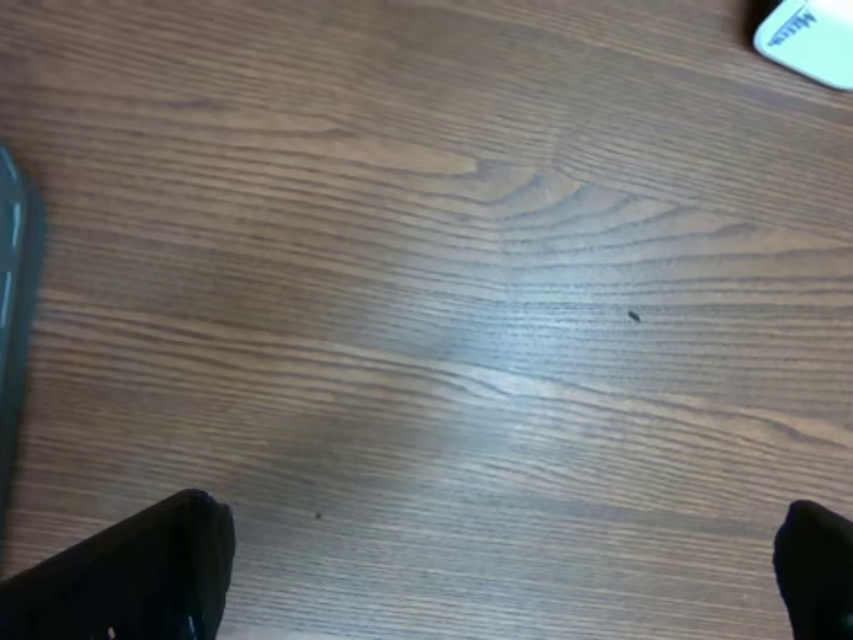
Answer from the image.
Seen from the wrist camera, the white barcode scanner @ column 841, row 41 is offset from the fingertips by 8.2in to the right.
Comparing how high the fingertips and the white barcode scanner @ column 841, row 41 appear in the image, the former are lower.
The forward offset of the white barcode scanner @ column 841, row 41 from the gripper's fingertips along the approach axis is 12.5in.
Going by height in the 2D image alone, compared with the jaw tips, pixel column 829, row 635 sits lower.
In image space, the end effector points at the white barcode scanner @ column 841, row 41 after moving up.
